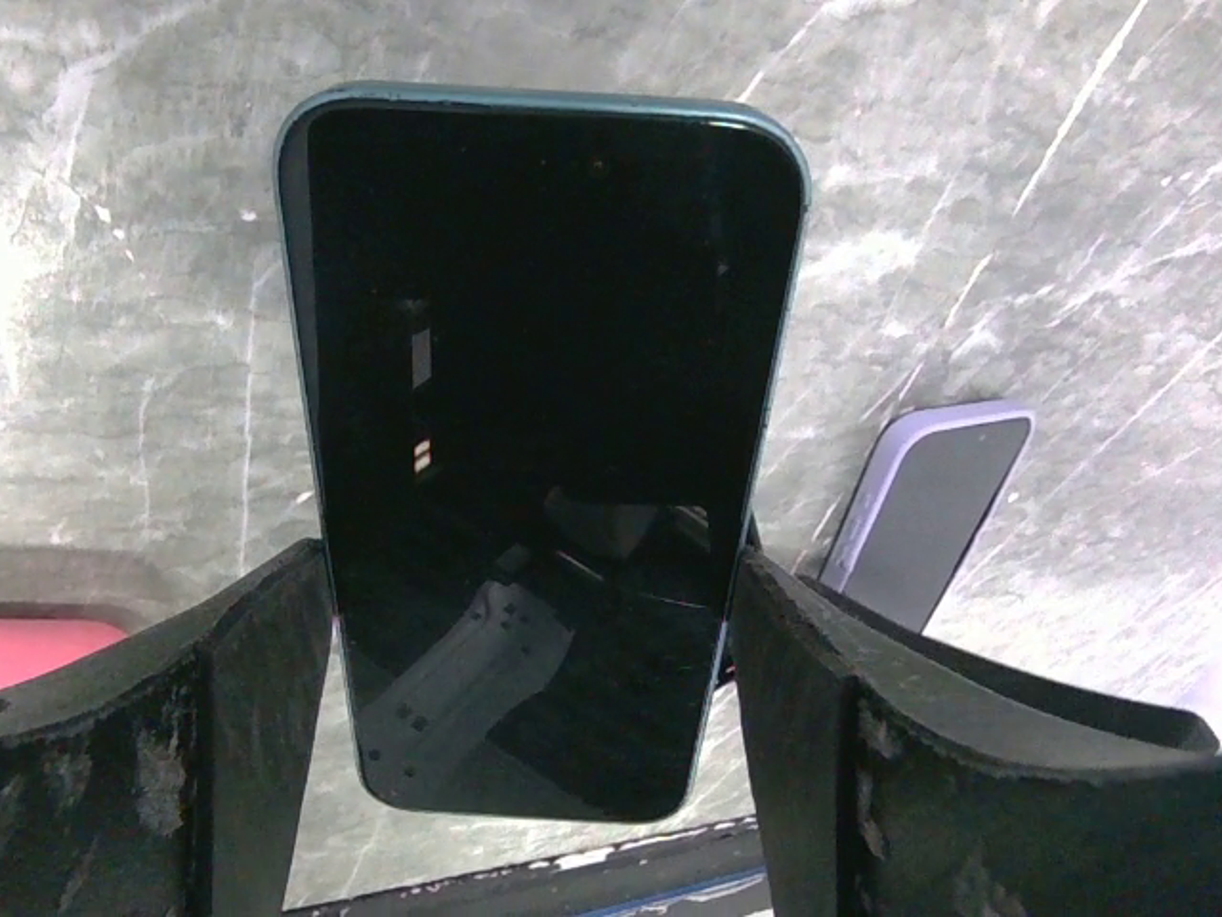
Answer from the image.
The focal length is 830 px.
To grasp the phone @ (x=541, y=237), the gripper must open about 73mm.
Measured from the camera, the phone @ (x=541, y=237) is 118mm away.
